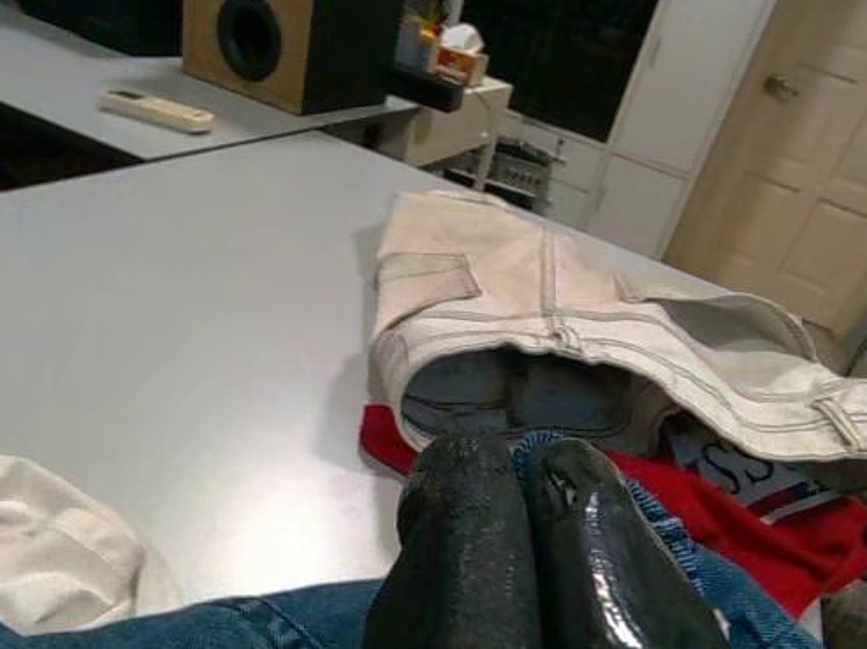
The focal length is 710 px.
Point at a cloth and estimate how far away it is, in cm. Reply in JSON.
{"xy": [495, 313], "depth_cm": 44.9}
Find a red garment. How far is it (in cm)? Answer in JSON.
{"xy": [808, 554], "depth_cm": 43.2}
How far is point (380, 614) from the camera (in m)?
0.066
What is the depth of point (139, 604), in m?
0.301
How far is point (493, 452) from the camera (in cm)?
8.2
